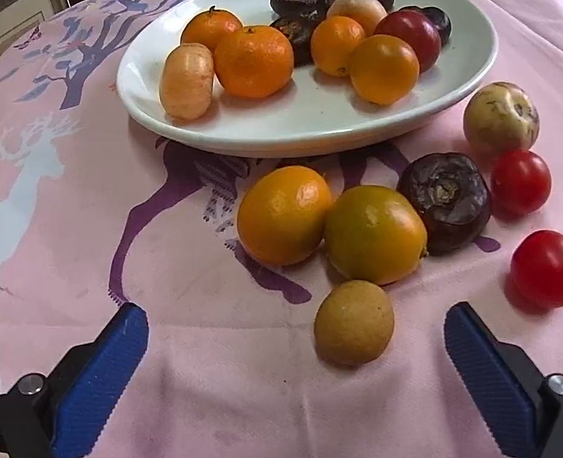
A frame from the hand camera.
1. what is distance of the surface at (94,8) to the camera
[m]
About 0.442 meters.
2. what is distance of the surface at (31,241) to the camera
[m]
About 0.185 meters.
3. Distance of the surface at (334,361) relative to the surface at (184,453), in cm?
About 6.5 centimeters.
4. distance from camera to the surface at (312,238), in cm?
About 13.6 centimeters.
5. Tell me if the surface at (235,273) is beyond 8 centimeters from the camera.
Yes.
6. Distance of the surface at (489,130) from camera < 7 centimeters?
No.
